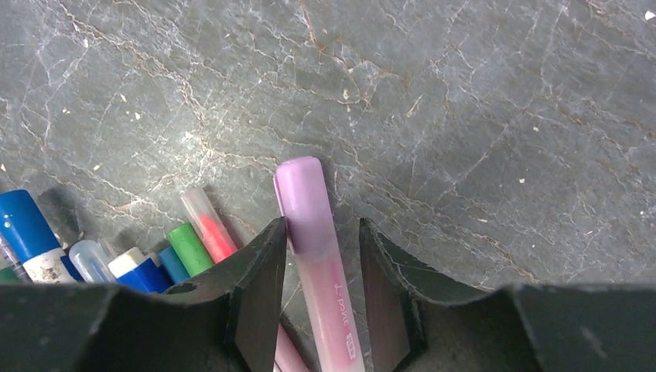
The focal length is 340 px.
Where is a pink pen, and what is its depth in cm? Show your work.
Location: (299, 182)
Opposite edges: (298, 272), (341, 262)
Size in pixels = √((341 − 298)² + (272 − 262)²) = 44 px
True size ≈ 2.1 cm
Distance from the camera = focal length × true size / size in pixels = 340 × 2.1 / 44 = 16.2 cm
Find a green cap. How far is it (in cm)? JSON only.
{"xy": [185, 242], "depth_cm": 15.5}
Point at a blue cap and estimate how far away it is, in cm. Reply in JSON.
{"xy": [25, 232], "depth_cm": 14.5}
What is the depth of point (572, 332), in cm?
3.2
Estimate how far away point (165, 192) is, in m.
0.164
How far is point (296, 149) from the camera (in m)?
0.163
